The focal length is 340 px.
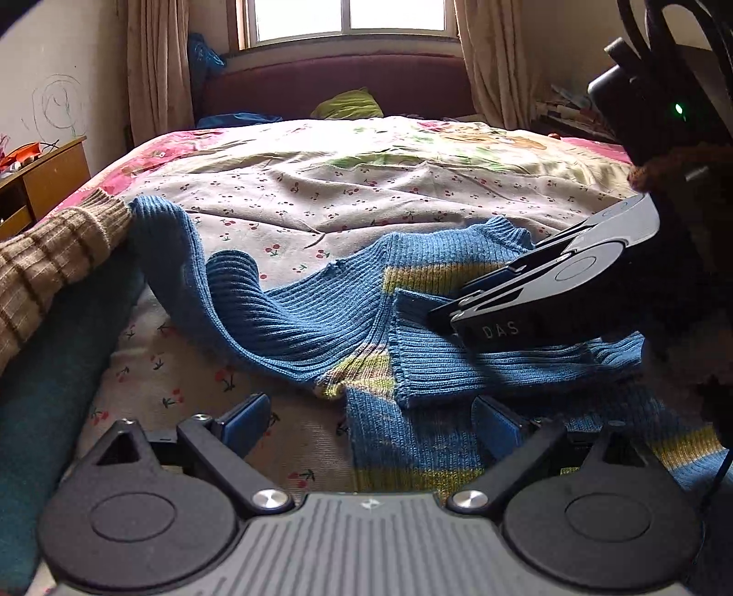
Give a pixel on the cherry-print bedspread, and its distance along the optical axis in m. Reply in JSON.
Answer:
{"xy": [367, 202], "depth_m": 0.358}

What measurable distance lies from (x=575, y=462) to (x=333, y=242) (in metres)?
0.277

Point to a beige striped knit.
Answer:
(51, 257)

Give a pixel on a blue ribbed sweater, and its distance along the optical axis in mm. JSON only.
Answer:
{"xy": [330, 317], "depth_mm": 220}

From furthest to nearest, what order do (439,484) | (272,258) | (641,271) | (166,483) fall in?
(272,258) → (439,484) → (641,271) → (166,483)

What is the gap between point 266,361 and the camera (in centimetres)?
17.3

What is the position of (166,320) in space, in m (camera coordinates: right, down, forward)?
(-0.139, 0.001, 0.206)

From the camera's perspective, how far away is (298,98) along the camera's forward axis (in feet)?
5.413

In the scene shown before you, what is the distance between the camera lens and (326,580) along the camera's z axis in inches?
1.58

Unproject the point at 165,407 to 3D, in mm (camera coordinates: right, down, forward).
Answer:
(-114, 50, 162)

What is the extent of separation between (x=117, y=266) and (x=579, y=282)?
0.266m

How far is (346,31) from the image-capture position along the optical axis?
1.590 meters

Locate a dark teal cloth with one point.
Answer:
(51, 367)

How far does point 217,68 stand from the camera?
1543 millimetres

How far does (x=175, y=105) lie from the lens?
1527 mm

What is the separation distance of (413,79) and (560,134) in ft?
2.923

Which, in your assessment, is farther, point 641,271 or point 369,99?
point 369,99

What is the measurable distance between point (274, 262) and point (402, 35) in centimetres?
210.5

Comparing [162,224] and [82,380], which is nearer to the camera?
[82,380]

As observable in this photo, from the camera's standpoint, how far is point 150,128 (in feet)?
5.059

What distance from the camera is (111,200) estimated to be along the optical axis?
187 millimetres

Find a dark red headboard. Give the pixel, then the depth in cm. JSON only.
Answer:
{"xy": [339, 87], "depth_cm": 162.3}
